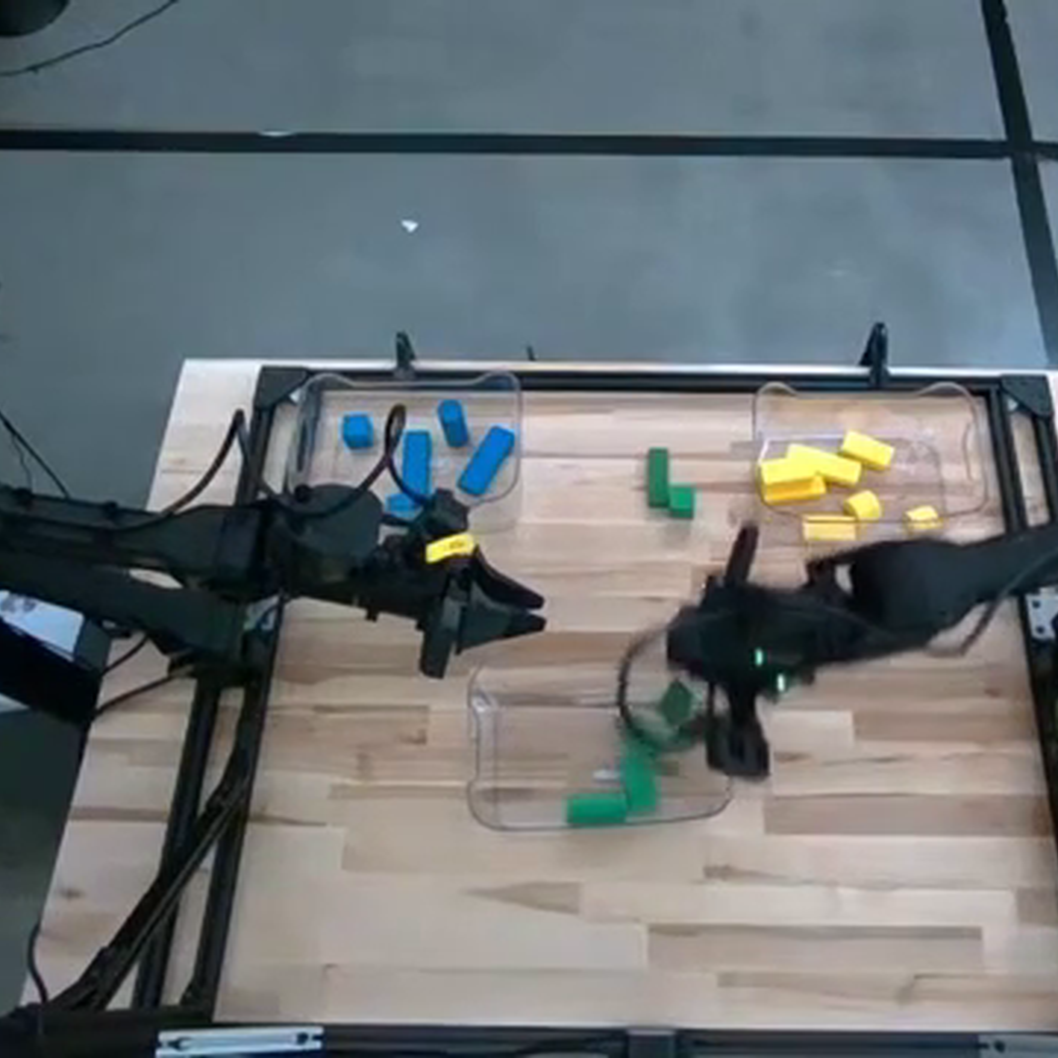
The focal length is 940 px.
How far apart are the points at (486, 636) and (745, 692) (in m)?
0.22
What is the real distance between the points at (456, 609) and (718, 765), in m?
0.23
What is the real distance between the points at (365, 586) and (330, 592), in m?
0.03
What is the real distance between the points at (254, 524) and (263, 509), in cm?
1.9
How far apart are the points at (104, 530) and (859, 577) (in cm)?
56.9
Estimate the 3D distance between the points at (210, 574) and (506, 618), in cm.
23.3
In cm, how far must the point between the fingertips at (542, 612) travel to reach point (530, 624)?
2.5
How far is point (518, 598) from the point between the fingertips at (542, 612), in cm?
2.7
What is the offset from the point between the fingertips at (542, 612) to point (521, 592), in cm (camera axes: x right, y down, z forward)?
-1.9, -1.8, 0.7
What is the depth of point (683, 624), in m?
0.73
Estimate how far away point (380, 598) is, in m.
0.76
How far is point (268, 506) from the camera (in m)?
0.75
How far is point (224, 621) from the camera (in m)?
0.92
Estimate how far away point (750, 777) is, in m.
0.73
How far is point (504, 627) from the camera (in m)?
0.79
